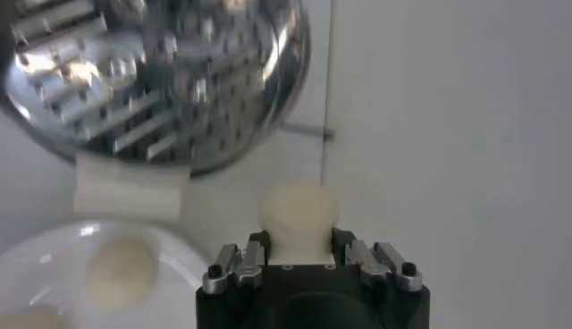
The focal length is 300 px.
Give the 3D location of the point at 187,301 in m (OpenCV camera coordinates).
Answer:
(-0.143, 0.185, 0.413)

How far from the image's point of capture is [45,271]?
13.91 inches

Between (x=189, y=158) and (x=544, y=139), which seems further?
(x=544, y=139)

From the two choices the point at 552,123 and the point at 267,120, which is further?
the point at 552,123

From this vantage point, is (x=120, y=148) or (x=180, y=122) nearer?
(x=120, y=148)

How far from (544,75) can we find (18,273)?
1.317m

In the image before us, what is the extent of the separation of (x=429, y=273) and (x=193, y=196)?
1.596 feet

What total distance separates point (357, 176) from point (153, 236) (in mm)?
364

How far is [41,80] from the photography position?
0.268 meters

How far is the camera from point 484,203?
2.286 ft

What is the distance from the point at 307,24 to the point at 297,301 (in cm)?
27.9

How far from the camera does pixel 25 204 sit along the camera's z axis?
0.362m

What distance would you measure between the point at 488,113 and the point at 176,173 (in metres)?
0.816

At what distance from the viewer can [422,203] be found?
0.619 meters

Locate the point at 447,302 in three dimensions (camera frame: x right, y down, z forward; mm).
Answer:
(327, 272, 601)

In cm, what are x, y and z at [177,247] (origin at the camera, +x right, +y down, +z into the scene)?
(-15.3, 10.6, 40.5)

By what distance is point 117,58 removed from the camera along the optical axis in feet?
0.977

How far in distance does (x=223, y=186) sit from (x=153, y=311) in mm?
197

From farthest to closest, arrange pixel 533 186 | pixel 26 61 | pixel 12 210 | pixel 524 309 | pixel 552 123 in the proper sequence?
pixel 552 123
pixel 533 186
pixel 524 309
pixel 12 210
pixel 26 61

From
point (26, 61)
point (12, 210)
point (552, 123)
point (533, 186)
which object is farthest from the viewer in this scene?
point (552, 123)

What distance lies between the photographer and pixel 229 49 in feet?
1.141

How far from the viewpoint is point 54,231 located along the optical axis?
1.152ft

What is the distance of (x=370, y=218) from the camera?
56.2 cm
